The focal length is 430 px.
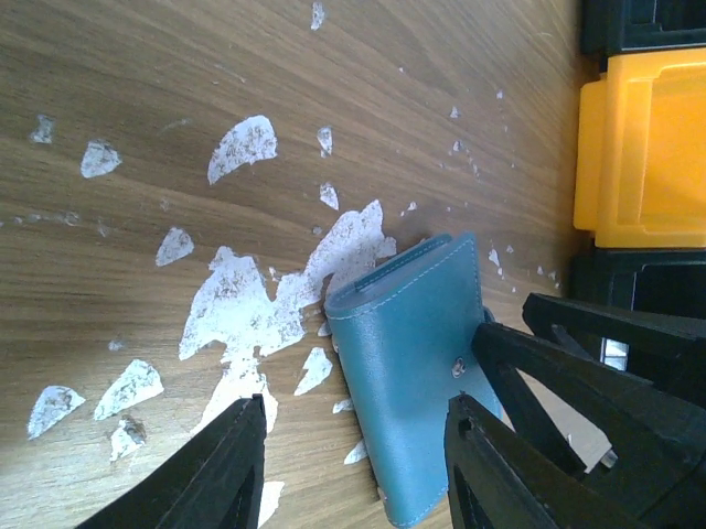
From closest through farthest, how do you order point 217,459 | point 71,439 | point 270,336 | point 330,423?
point 217,459, point 71,439, point 270,336, point 330,423

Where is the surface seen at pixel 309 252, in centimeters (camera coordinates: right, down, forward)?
(-1.4, -0.6, 14.8)

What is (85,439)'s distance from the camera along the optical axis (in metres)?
0.105

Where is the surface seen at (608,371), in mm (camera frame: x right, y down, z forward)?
(79, 32, 131)

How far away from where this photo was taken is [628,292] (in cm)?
28.9

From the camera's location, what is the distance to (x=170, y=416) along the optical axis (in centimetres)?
11.9

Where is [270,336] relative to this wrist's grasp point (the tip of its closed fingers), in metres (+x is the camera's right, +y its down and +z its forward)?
(-0.027, -0.012, 0.045)

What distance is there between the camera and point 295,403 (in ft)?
0.494

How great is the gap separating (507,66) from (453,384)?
169mm

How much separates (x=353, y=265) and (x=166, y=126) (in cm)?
8.0

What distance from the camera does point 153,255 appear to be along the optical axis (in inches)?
4.40

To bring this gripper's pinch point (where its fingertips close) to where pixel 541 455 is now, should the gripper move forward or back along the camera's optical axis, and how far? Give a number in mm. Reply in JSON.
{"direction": "back", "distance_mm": 30}

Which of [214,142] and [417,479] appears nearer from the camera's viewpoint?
[214,142]

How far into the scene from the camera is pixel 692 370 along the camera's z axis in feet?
0.482

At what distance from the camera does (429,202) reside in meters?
0.193

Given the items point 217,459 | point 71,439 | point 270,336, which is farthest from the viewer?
point 270,336

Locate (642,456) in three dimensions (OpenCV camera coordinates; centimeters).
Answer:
(7.5, 4.8, 11.0)

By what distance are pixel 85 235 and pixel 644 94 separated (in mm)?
311

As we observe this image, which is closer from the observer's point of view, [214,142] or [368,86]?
[214,142]

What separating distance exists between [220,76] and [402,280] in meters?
0.086

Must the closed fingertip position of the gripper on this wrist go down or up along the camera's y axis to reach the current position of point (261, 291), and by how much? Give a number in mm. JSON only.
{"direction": "up", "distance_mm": 27}

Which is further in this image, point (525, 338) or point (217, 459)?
point (525, 338)

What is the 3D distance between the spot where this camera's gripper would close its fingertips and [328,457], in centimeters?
8.0

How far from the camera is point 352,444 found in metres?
0.174

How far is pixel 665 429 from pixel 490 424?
6.5cm

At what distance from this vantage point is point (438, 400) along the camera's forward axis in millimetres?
175

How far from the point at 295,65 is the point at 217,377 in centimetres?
9.9
